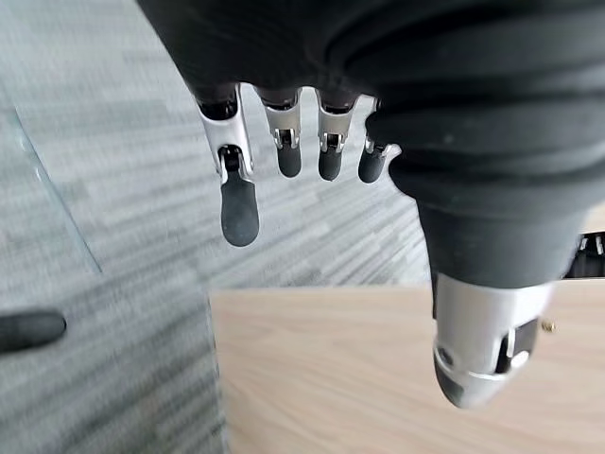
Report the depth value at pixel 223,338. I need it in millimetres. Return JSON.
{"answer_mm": 544}

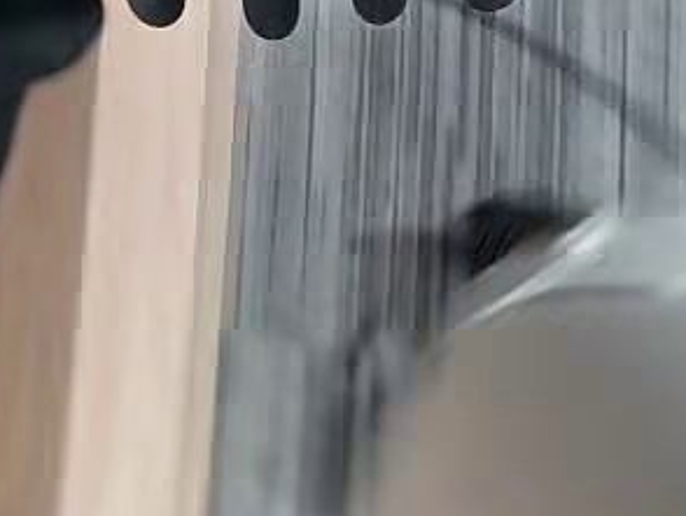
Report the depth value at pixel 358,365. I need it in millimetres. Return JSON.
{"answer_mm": 648}

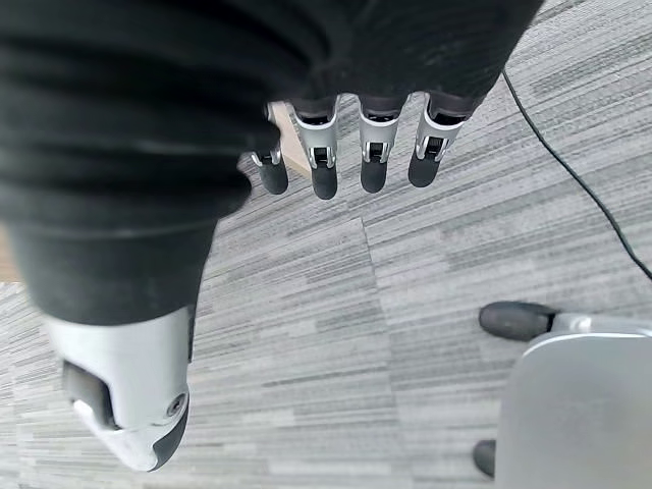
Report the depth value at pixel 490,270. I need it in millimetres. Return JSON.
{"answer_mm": 548}

